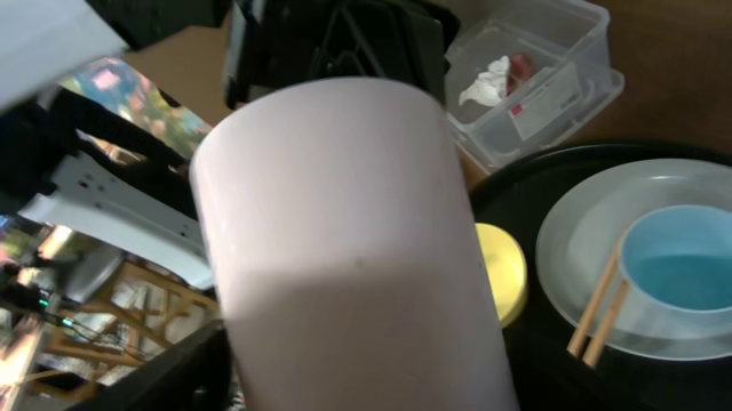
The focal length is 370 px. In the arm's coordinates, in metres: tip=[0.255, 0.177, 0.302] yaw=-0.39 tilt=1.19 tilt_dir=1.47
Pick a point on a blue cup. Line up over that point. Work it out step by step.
Blue cup: pixel (677, 244)
Spot straight below the gripper: (361, 340)
Gap right in the picture ≈ 0.114 m
Gap up in the picture ≈ 0.120 m
Picture right, in the arm's axes = (cos(yaw), sin(yaw)) = (cos(-0.39), sin(-0.39)) = (0.925, -0.380)
Picture up, in the arm's axes = (-sin(yaw), cos(yaw)) = (0.380, 0.925)
Move = gap right × picture right + gap up × picture up = 0.114 × (0.925, -0.380) + 0.120 × (0.380, 0.925) = (0.151, 0.068) m
Goal = tip + move = (0.255, 0.177) + (0.151, 0.068) = (0.406, 0.245) m
Length of the move = √(0.151² + 0.068²) = 0.166 m
Lined up before moving (within 0.02 m)? 0.166 ≥ 0.02, so no
